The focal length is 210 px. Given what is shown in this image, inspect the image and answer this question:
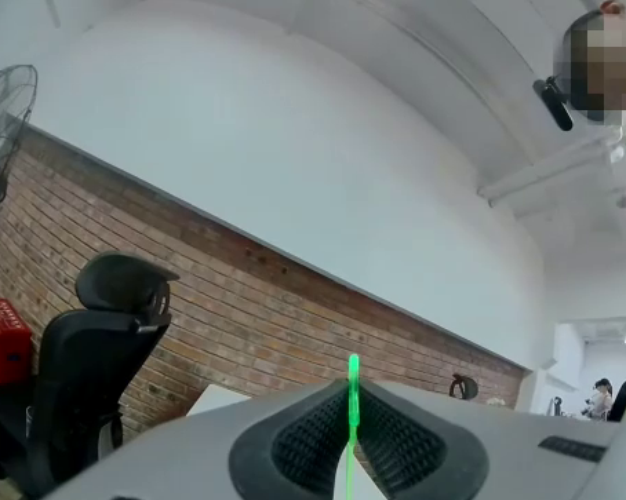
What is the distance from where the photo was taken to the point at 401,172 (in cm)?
131.3

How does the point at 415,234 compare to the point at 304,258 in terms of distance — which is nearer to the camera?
the point at 304,258

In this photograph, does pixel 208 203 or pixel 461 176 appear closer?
pixel 208 203

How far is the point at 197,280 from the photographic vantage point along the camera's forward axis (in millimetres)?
946

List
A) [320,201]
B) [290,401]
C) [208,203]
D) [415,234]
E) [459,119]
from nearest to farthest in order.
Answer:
[290,401] < [208,203] < [320,201] < [415,234] < [459,119]

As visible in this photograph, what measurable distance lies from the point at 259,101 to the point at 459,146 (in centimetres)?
183.9

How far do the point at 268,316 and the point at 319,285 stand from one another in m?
0.307

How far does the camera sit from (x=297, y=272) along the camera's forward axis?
1.089 m

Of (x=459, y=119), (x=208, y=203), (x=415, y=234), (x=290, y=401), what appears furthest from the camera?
(x=459, y=119)

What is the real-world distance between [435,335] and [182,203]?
170.7 cm

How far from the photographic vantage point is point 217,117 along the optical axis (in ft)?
3.360

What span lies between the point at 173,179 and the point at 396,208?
120.1 cm

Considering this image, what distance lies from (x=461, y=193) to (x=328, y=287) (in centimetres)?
142.8

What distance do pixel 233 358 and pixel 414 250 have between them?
116.3 centimetres

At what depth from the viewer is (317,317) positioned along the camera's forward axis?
3.457 feet

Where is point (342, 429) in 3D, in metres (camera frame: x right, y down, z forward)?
(0.011, 0.084, 0.077)

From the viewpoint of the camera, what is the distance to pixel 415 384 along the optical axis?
1.101m

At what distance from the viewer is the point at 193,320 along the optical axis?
0.891m

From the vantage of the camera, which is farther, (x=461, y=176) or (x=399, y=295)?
(x=461, y=176)

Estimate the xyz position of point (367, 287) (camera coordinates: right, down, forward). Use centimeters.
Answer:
(27.7, 19.0, 102.6)

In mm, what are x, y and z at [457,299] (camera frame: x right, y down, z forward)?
(993, 332, 1201)

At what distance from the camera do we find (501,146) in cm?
143.8

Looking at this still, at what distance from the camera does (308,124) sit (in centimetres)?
117.5
